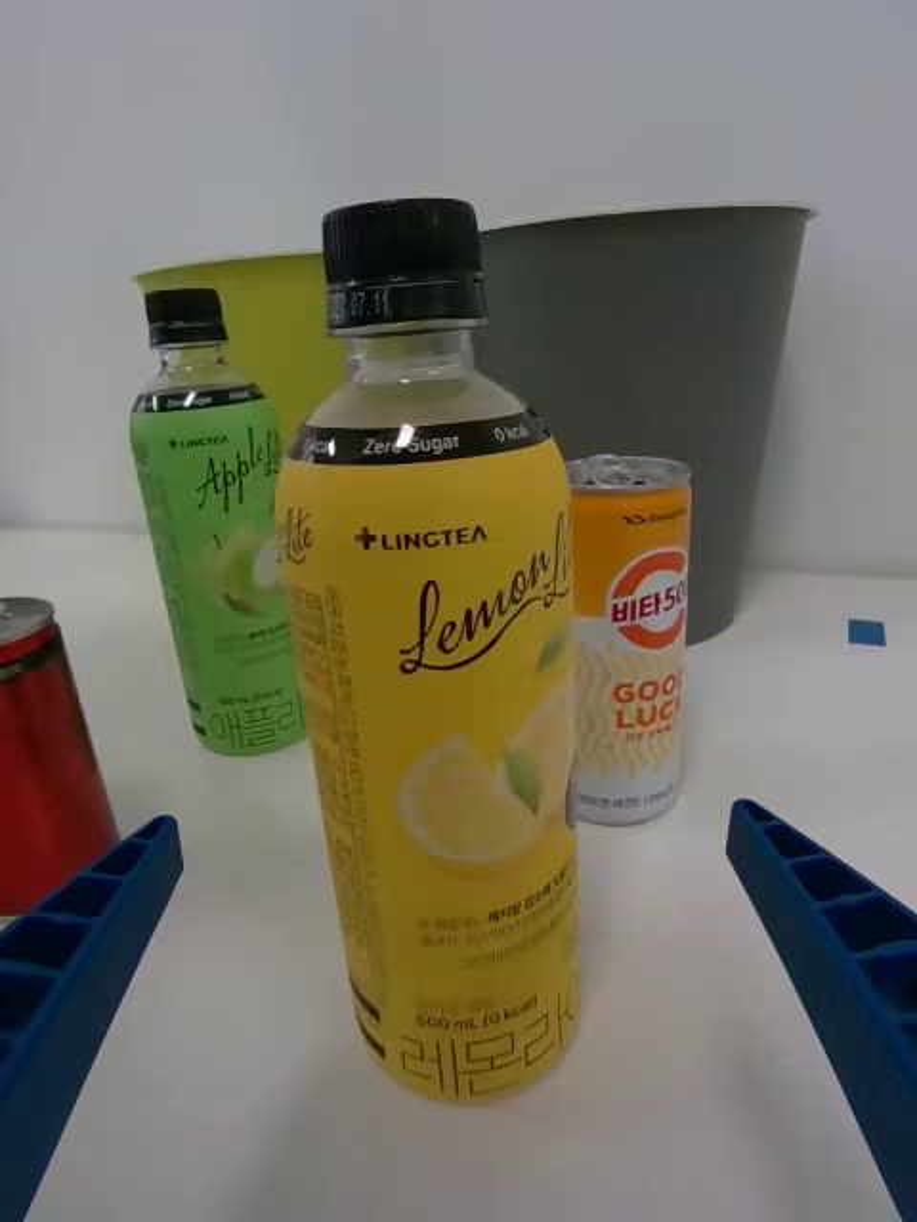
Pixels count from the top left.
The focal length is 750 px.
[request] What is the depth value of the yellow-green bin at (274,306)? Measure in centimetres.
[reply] around 41.4 cm
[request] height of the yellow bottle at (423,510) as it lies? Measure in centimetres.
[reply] around 20.4 cm
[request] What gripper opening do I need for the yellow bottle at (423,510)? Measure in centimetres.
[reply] around 5.9 cm
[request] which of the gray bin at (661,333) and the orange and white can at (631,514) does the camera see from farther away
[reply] the gray bin
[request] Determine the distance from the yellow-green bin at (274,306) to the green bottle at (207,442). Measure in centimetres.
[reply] around 14.9 cm
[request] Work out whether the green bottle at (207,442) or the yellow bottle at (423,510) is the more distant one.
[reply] the green bottle
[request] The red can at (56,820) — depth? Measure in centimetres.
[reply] around 25.8 cm
